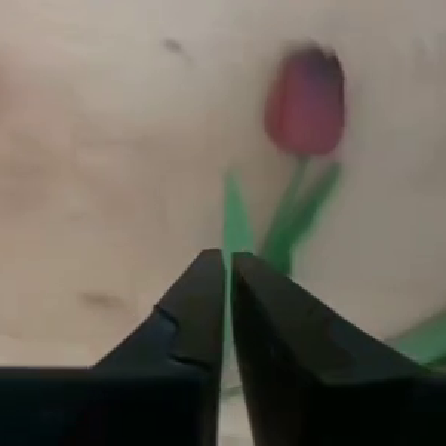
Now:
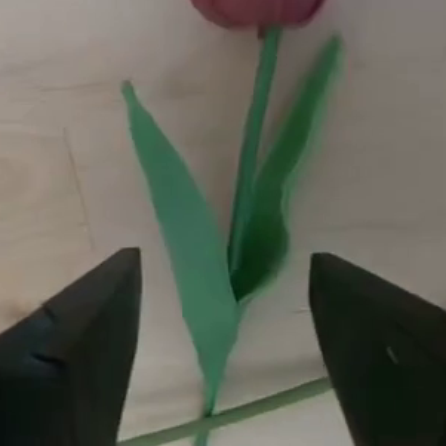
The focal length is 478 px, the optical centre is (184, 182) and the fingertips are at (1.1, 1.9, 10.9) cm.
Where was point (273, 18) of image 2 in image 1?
[308, 149]
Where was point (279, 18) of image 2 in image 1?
[312, 150]
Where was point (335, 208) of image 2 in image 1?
[323, 268]
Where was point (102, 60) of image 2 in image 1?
[197, 148]
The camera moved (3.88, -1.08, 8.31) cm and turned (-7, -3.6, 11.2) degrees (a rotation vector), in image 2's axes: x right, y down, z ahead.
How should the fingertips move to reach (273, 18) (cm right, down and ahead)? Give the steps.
Match in image 1: (308, 149)
Lens distortion: small
Without the rotation = (308, 149) rotated by (7, 3.6, -11.2) degrees = (328, 61)
Shift in x = 328 - 273 = 55 px
Pixels from centre = 328 - 184 = 144 px
Depth = (focal length * move right - pixels from centre * move ahead) / shift = (478 * 3.88 - 144 * 8.31) / 55 = (1854.64 - 1196.64) / 55 = 658 / 55 = 12.0 cm
Right of the camera = (x - centre x) * depth / focal length = (273 - 184) * 12.0 / 478 = 2.2 cm
Down from the camera = (y - centre y) * depth / focal length = (18 - 182) * 12.0 / 478 = -4.1 cm
Offset = (right, down, depth) - fingertips = (2.2, -4.1, 12.0) - (1.1, 1.9, 10.9) = (1.1, -6.0, 1.1) cm
If I closed now, would that point be between the fingertips? no
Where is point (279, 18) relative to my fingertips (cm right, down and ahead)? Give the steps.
Match in image 1: (312, 150)
Lens distortion: small
Without the rotation = (312, 150) rotated by (7, 3.6, -11.2) degrees = (333, 61)
Shift in x = 333 - 279 = 54 px
Pixels from centre = 333 - 184 = 149 px
Depth = (focal length * move right - pixels from centre * move ahead) / shift = (478 * 3.88 - 149 * 8.31) / 54 = (1854.64 - 1238.19) / 54 = 616.45 / 54 = 11.4 cm
Right of the camera = (x - centre x) * depth / focal length = (279 - 184) * 11.4 / 478 = 2.3 cm
Down from the camera = (y - centre y) * depth / focal length = (18 - 182) * 11.4 / 478 = -3.9 cm
Offset = (right, down, depth) - fingertips = (2.3, -3.9, 11.4) - (1.1, 1.9, 10.9) = (1.2, -5.8, 0.5) cm
If I closed now, would that point be between the fingertips? no
